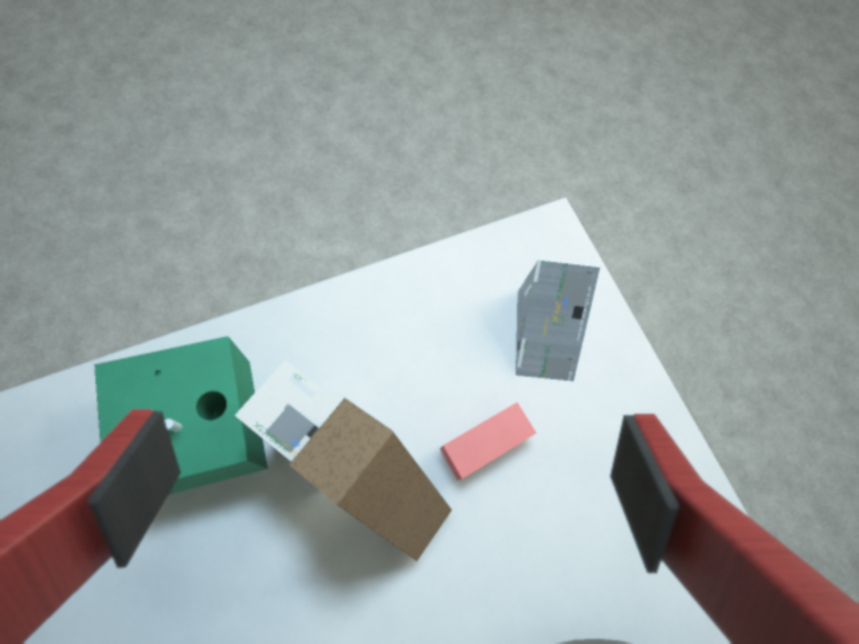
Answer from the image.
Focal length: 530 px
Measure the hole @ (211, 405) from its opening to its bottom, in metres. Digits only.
0.040
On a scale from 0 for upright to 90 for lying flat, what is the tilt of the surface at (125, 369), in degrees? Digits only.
90
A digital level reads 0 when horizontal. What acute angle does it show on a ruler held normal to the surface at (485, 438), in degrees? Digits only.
90
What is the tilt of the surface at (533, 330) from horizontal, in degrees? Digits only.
39
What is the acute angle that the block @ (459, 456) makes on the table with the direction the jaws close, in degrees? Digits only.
31
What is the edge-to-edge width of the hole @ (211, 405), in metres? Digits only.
0.020
